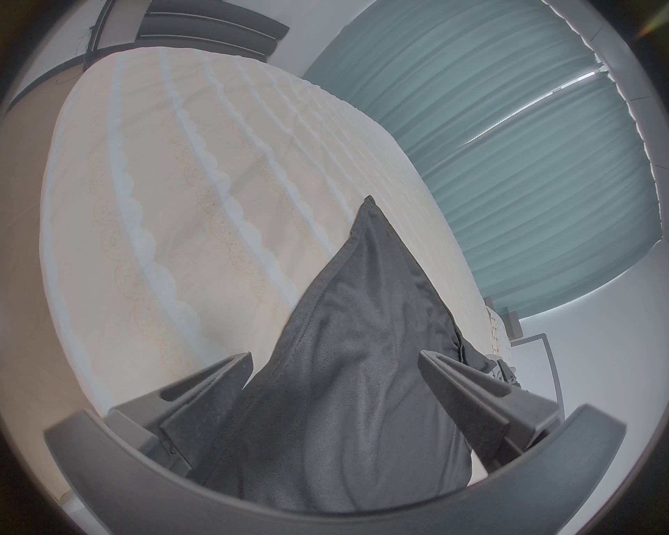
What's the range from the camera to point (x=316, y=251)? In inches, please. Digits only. 7.4
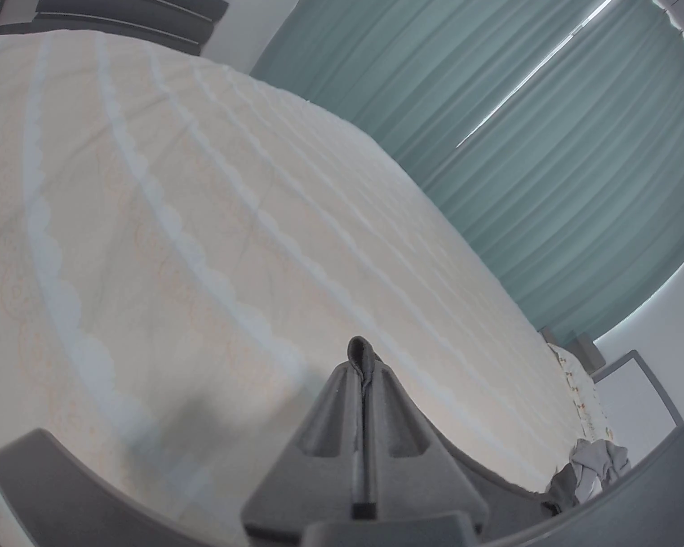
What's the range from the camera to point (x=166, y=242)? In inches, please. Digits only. 4.6
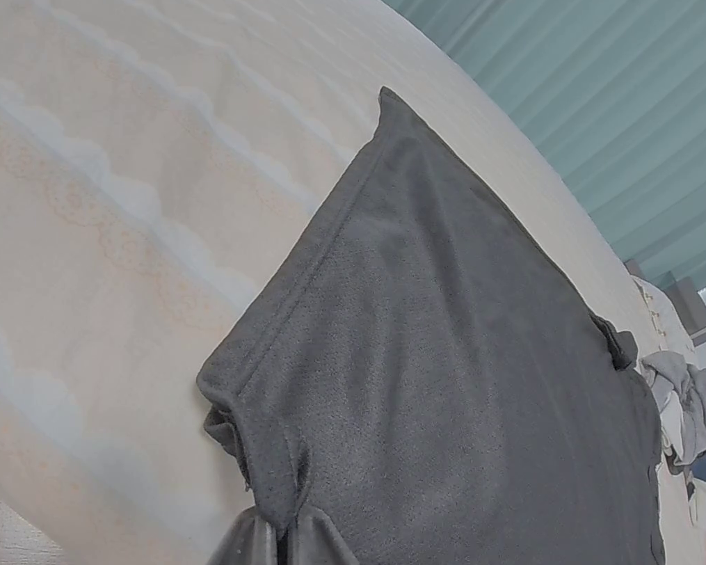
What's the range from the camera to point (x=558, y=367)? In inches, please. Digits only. 11.9
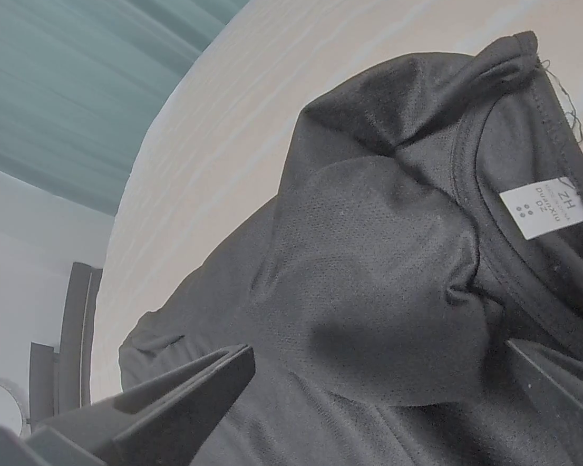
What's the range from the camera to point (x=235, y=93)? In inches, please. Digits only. 15.3
